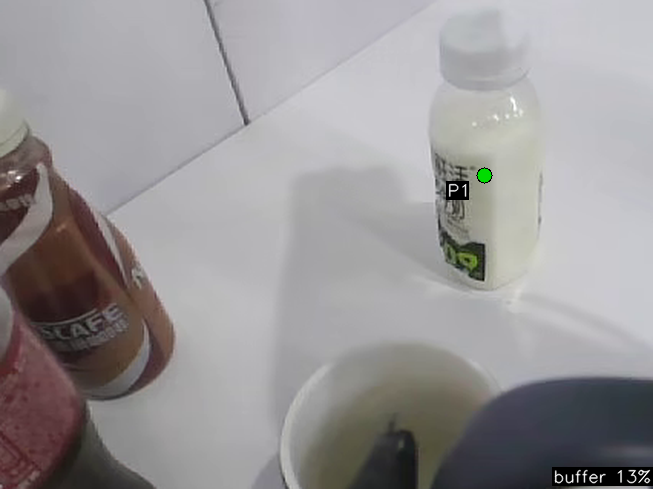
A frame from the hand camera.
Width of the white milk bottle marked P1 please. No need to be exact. About 5 cm
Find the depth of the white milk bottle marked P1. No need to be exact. About 35 cm
